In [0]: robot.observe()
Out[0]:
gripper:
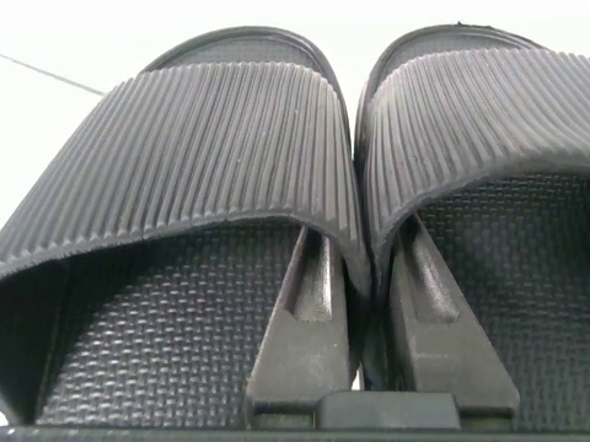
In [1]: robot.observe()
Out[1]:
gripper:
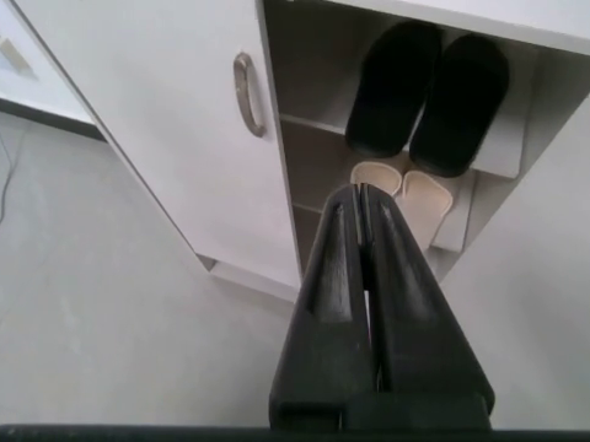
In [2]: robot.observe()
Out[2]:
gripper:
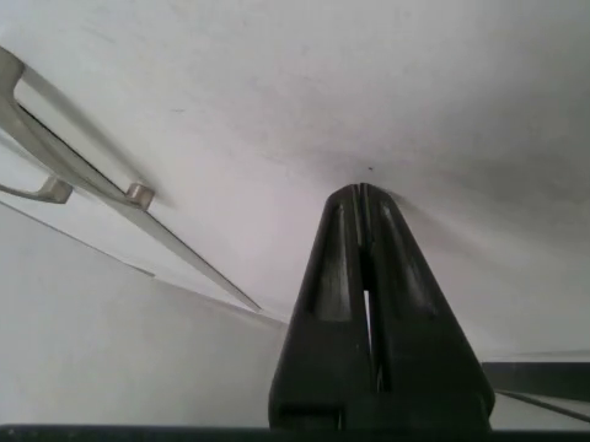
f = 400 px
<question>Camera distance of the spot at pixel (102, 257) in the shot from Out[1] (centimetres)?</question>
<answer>107.6 centimetres</answer>
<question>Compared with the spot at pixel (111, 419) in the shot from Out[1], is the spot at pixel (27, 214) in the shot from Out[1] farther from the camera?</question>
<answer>yes</answer>
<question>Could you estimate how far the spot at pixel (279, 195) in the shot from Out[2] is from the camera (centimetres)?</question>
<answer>22.4 centimetres</answer>
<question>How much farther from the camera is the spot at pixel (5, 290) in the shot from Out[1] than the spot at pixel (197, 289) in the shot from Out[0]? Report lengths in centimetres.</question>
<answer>90.1 centimetres</answer>
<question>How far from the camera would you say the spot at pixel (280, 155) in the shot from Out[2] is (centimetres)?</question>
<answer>18.1 centimetres</answer>
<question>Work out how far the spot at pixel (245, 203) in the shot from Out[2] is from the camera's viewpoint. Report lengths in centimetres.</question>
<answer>25.1 centimetres</answer>
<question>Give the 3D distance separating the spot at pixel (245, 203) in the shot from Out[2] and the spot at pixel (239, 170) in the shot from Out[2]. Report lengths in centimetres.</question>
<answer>4.3 centimetres</answer>
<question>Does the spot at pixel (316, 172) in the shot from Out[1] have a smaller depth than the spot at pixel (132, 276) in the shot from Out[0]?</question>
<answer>no</answer>
